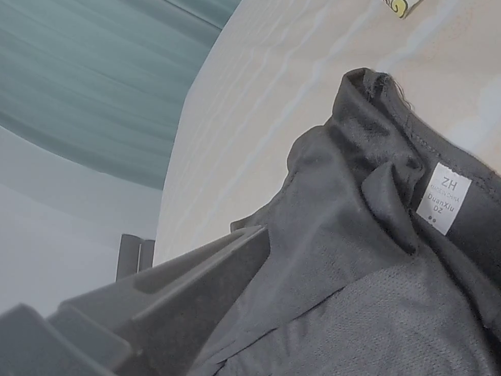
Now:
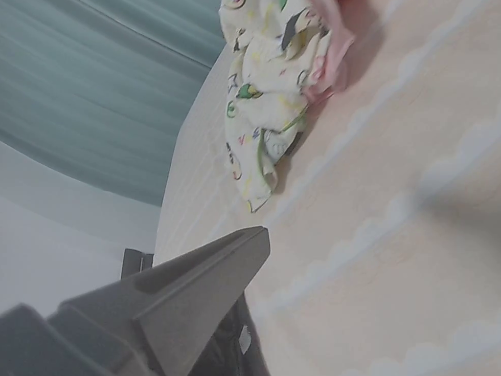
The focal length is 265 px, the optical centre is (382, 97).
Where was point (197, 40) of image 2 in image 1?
[210, 1]
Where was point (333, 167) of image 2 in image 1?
out of view
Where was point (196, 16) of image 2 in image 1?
out of view
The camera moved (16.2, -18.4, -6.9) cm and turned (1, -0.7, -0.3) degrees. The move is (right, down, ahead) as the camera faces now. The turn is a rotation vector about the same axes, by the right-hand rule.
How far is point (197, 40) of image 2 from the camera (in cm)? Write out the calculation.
In image 1: (210, 1)
Lens distortion: too large to triangulate
Estimated depth ~ 136.4 cm
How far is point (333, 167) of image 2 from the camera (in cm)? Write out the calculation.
In image 1: out of view, so can't triangulate
Estimated depth ~ 20.0 cm
